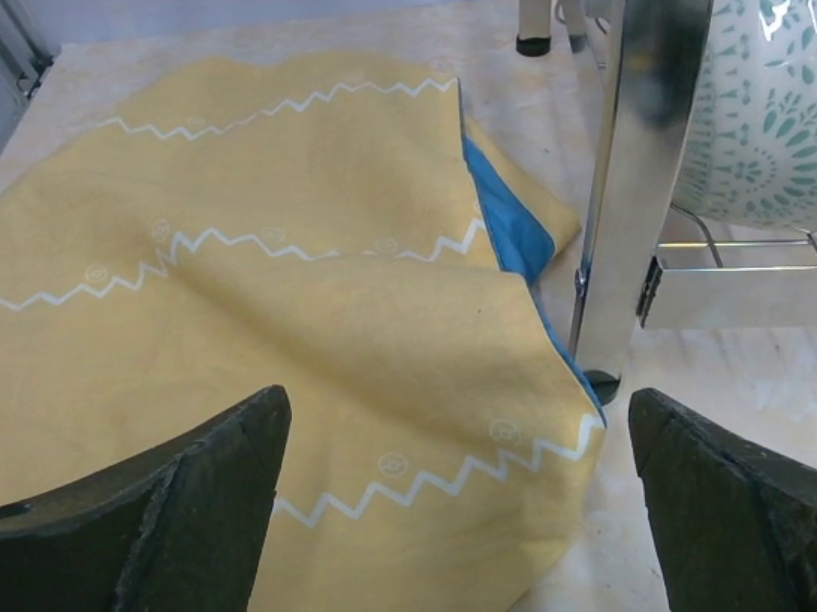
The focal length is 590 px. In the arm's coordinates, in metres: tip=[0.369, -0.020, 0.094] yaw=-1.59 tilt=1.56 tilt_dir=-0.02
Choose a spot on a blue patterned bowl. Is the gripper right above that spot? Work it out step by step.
Blue patterned bowl: pixel (787, 87)
Where the gripper would land: (474, 506)
Error right in the picture ≈ 0.096 m
Error up in the picture ≈ 0.077 m
Picture right, in the arm's axes = (cos(yaw), sin(yaw)) = (cos(-1.59), sin(-1.59)) = (-0.019, -1.000)
Picture up, in the arm's axes = (-sin(yaw), cos(yaw)) = (1.000, -0.019)
Move = error right × picture right + error up × picture up = 0.096 × (-0.019, -1.000) + 0.077 × (1.000, -0.019) = (0.075, -0.097) m
New position = tip + move = (0.369, -0.020) + (0.075, -0.097) = (0.444, -0.117) m
Length of the move = √(0.075² + (-0.097)²) = 0.123 m
Lined up (within 0.02 m)? 0.123 ≥ 0.02, so no
